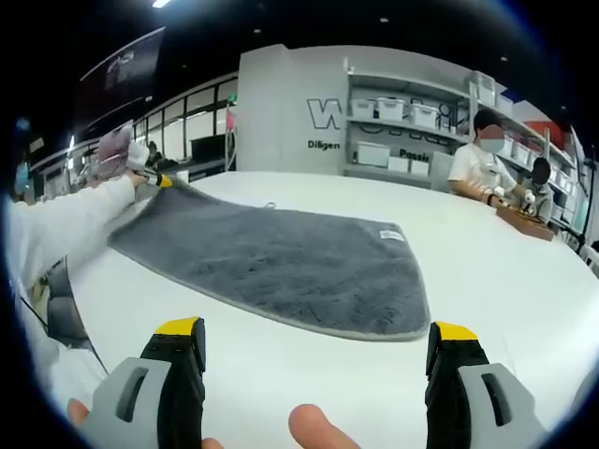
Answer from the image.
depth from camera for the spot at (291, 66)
I'd say 2.129 metres.
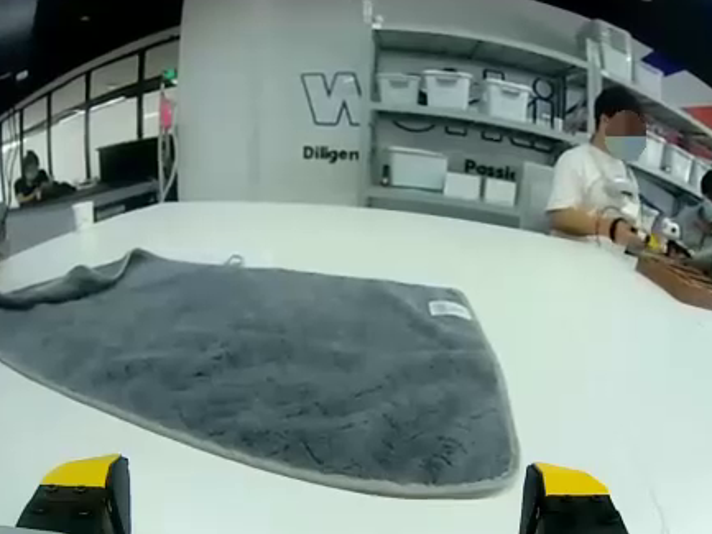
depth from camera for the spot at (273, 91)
I'd say 2.587 metres.
